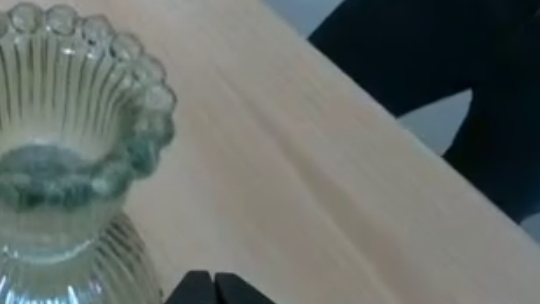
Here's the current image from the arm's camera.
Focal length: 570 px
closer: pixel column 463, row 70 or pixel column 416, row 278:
pixel column 416, row 278
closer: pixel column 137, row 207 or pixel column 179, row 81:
pixel column 137, row 207
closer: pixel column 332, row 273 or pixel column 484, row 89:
pixel column 332, row 273
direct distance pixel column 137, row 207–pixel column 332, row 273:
6.5 cm
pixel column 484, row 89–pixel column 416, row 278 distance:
42.9 cm
